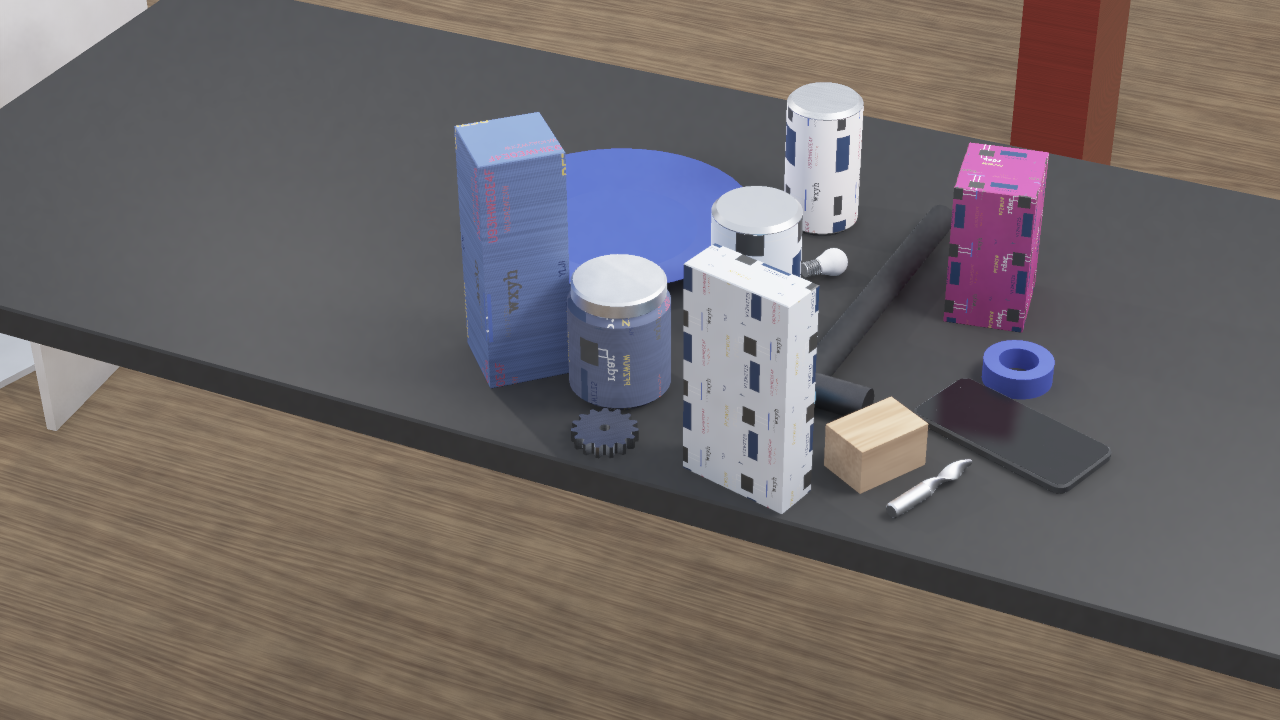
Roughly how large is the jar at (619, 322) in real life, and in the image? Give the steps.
True size: about 12.1 cm
Edges: (619, 254), (619, 408)
Size in pixels = 408 - 254 = 154 px
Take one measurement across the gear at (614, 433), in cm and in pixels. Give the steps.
True size: about 5.2 cm
Edges: (571, 433), (638, 433)
Size in pixels = 638 - 571 = 67 px
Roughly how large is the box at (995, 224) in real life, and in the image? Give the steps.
True size: about 14.8 cm
Edges: (985, 326), (1004, 147)
Size in pixels = sqrt((1004 - 985)^2 + (326 - 147)^2) = 180 px
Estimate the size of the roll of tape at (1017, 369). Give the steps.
True size: about 5.4 cm
Edges: (983, 366), (1052, 372)
Size in pixels = sqrt((1052 - 983)^2 + (372 - 366)^2) = 69 px
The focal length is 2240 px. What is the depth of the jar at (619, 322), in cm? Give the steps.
Distance from the camera = focal length * true size / size in pixels = 2240 * 12.1 / 154 = 176.0 cm
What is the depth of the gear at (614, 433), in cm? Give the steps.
Distance from the camera = focal length * true size / size in pixels = 2240 * 5.2 / 67 = 173.9 cm
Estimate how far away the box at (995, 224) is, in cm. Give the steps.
Distance from the camera = focal length * true size / size in pixels = 2240 * 14.8 / 180 = 184.2 cm
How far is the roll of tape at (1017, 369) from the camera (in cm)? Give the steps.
Distance from the camera = focal length * true size / size in pixels = 2240 * 5.4 / 69 = 175.3 cm
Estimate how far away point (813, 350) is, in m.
1.604
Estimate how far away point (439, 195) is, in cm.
204.9
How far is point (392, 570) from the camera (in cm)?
267.0
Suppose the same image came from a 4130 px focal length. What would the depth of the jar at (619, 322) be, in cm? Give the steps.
Distance from the camera = focal length * true size / size in pixels = 4130 * 12.1 / 154 = 324.5 cm
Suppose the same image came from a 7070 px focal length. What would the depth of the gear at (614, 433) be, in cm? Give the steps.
Distance from the camera = focal length * true size / size in pixels = 7070 * 5.2 / 67 = 548.7 cm
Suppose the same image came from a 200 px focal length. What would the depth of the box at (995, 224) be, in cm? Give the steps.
Distance from the camera = focal length * true size / size in pixels = 200 * 14.8 / 180 = 16.4 cm
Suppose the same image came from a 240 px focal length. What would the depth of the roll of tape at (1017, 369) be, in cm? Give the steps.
Distance from the camera = focal length * true size / size in pixels = 240 * 5.4 / 69 = 18.8 cm
